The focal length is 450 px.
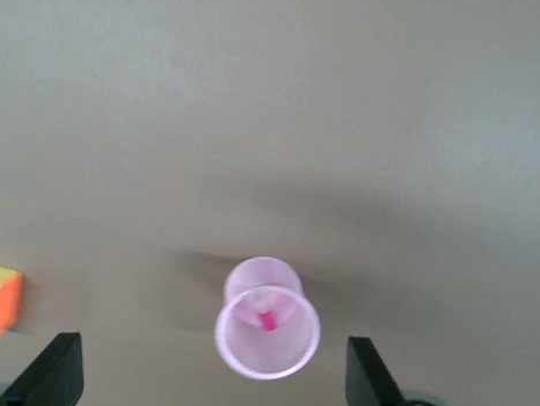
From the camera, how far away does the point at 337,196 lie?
1.585 feet

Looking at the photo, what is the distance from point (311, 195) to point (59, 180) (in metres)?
0.268

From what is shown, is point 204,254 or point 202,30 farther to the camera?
point 204,254

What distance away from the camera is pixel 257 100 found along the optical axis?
1.514ft

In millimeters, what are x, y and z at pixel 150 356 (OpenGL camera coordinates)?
(-136, -174, -503)

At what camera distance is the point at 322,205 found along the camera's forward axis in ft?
1.588

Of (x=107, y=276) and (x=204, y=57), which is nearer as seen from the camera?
(x=204, y=57)

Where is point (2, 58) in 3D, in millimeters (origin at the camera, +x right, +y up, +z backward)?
(-274, 148, -439)

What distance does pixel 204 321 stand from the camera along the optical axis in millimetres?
500

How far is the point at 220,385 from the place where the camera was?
0.514m

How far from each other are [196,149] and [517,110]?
33.6 cm

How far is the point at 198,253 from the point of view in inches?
19.13

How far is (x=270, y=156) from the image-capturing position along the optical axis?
1.549 ft

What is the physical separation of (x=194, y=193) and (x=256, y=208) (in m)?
0.068

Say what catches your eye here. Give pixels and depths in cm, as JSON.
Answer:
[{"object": "pink marker", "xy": [268, 318], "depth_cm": 48.6}]

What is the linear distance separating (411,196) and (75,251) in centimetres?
36.7

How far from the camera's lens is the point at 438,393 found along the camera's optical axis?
529 millimetres
